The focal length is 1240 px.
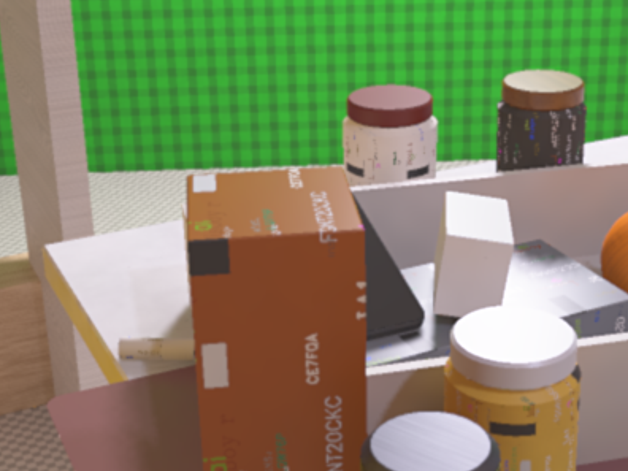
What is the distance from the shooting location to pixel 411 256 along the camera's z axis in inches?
35.50

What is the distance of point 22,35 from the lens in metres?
2.085

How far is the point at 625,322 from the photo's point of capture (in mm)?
775

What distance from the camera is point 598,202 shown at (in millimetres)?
916

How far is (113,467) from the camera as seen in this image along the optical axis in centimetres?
70.2

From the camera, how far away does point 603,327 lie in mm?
768

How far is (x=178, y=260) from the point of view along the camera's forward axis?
955mm

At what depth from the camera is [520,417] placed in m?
0.574

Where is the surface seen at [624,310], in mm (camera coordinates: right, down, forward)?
(194, 47, 770)

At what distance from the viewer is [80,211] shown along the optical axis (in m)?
2.081
